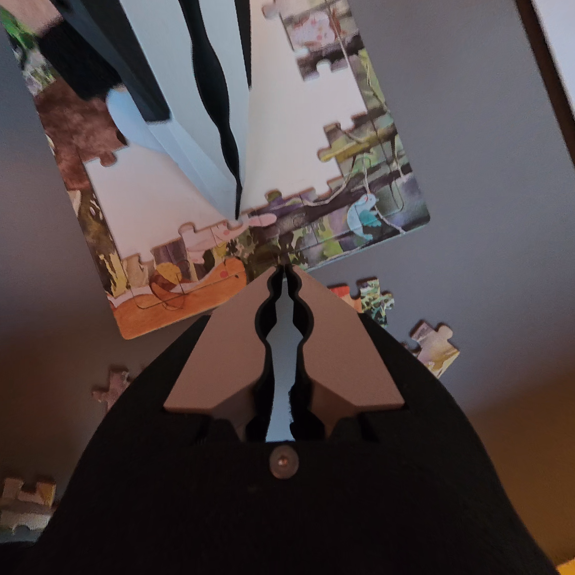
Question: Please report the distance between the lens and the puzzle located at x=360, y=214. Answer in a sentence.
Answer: Relative to the camera, the puzzle located at x=360, y=214 sits at a depth of 0.165m.

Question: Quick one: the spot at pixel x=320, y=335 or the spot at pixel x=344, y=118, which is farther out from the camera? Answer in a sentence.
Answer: Of the pair the spot at pixel x=344, y=118 and the spot at pixel x=320, y=335, the one farther out is the spot at pixel x=344, y=118.

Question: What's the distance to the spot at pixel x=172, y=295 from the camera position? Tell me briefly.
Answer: The spot at pixel x=172, y=295 sits 0.162m from the camera.

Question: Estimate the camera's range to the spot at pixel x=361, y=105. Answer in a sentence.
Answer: Measured from the camera, the spot at pixel x=361, y=105 is 0.166m away.

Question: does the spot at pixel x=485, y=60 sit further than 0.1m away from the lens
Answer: Yes

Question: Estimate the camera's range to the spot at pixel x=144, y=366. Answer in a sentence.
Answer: From the viewpoint of this photo, the spot at pixel x=144, y=366 is 0.160m away.

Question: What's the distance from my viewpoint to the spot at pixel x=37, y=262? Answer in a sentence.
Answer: Relative to the camera, the spot at pixel x=37, y=262 sits at a depth of 0.161m.

